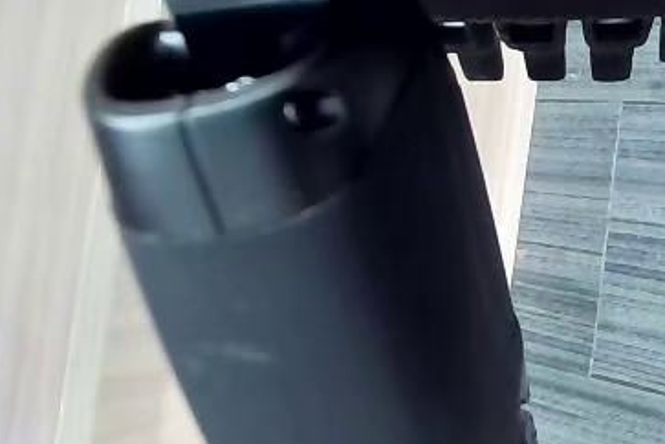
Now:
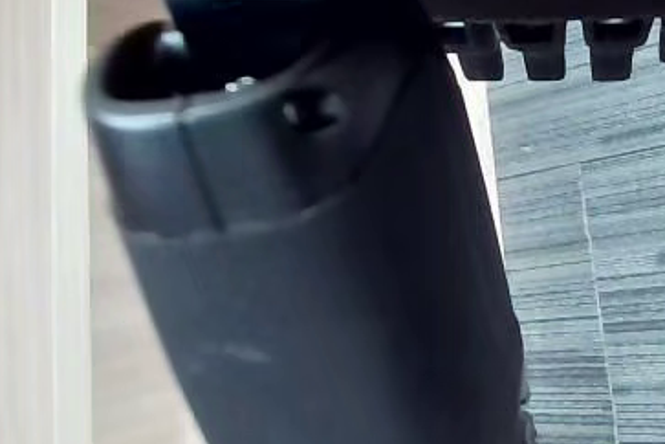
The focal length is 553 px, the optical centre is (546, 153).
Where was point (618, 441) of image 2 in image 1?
[591, 372]
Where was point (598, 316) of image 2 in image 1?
[602, 253]
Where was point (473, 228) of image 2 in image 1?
on the gripper
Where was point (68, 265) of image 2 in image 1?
hidden
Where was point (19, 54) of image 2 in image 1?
out of view
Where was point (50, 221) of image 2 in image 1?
[126, 0]
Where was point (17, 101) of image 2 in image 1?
out of view
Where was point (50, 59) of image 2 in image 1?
out of view
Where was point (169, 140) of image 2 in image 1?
on the gripper
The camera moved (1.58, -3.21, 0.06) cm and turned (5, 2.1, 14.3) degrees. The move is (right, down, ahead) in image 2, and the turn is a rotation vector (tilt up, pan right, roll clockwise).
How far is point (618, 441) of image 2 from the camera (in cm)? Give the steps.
In image 1: (591, 372)
Lens distortion: small
Without the rotation = (591, 372) rotated by (-5, -2.1, -14.3) degrees = (633, 412)
Disparity in y = 412 - 441 = -29 px
Pixels from centre = 412 - 153 = 259 px
Depth = (focal length · move down - pixels from centre · move ahead) / disparity = (553 · (-3.21) - 259 · 0.06) / (-29) = (-1775.13 - 15.54) / (-29) = -1790.67 / (-29) = 61.7 cm
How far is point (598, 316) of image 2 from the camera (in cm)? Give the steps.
In image 1: (602, 253)
Lens distortion: small
Without the rotation = (602, 253) rotated by (-5, -2.1, -14.3) degrees = (612, 288)
Disparity in y = 288 - 316 = -28 px
Pixels from centre = 288 - 153 = 135 px
Depth = (focal length · move down - pixels from centre · move ahead) / disparity = (553 · (-3.21) - 135 · 0.06) / (-28) = (-1775.13 - 8.1) / (-28) = -1783.23 / (-28) = 63.7 cm
